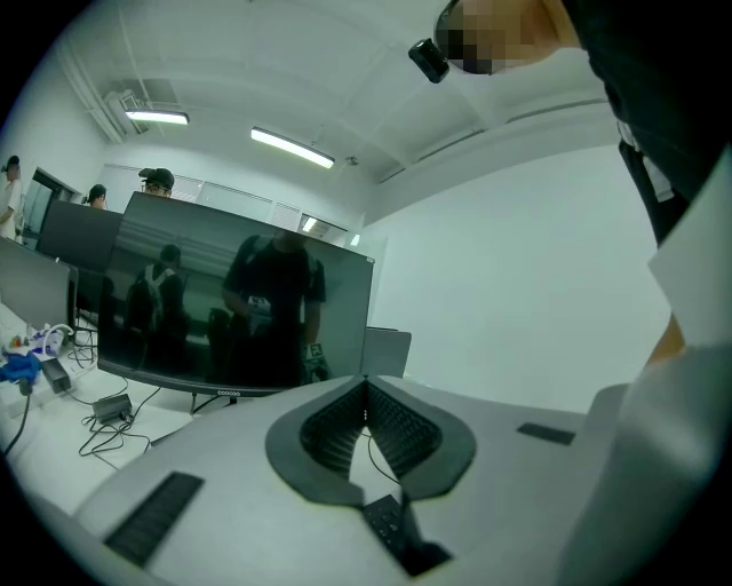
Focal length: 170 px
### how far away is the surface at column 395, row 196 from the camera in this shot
2.60 m

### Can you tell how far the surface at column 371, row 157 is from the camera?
2.53 m

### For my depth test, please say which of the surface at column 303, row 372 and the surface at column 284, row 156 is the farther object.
The surface at column 284, row 156

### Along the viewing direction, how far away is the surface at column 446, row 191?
1.64 m

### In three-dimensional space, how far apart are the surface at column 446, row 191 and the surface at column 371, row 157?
1.71 m

